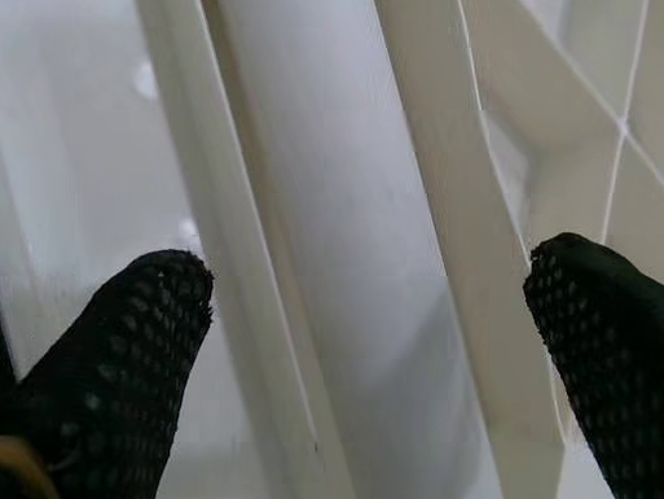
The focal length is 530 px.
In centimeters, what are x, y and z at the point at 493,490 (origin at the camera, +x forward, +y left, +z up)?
(10.4, -3.2, -4.8)

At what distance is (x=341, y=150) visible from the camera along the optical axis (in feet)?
0.314

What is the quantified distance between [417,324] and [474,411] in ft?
0.071

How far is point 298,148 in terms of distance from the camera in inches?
3.82

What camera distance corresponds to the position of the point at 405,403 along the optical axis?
9.4cm

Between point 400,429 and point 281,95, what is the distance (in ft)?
0.211

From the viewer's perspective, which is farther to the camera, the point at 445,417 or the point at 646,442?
the point at 445,417

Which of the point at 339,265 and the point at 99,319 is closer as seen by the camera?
the point at 99,319

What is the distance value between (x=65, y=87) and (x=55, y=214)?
0.097ft

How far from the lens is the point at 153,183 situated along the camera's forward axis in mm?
122

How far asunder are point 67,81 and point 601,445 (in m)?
0.127

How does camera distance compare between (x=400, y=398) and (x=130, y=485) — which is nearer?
(x=130, y=485)

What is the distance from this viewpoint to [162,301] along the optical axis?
7.9 cm

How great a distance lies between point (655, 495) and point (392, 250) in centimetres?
5.3

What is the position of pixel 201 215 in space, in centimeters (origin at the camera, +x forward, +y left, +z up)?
(12.1, 3.0, 0.8)

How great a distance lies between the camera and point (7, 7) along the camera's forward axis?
0.381ft

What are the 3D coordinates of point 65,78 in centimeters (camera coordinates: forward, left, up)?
(12.0, 6.1, 3.9)

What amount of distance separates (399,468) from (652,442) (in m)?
0.042

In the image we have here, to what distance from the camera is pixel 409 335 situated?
3.83 inches

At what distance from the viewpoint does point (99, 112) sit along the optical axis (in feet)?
0.398

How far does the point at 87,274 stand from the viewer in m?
0.118
